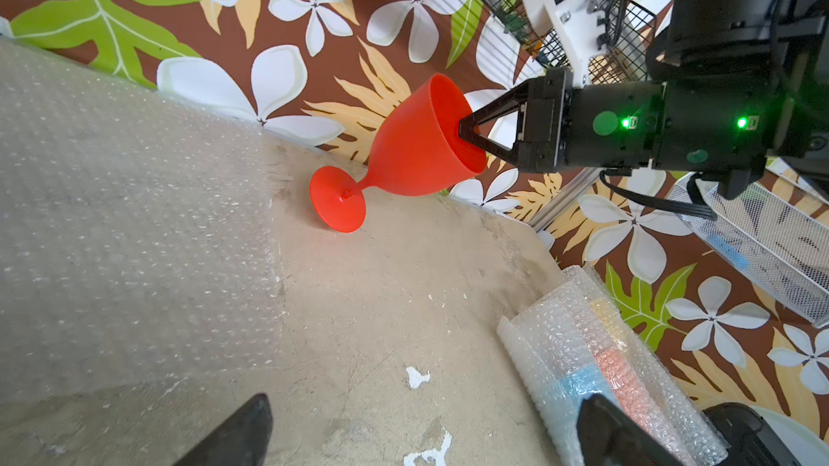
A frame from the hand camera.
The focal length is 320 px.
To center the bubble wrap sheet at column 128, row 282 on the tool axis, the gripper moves 21.3 cm left and 4.2 cm down.
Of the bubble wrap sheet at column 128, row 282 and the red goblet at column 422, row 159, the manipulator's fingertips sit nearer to the red goblet.
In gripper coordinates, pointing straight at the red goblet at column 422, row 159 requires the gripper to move up.
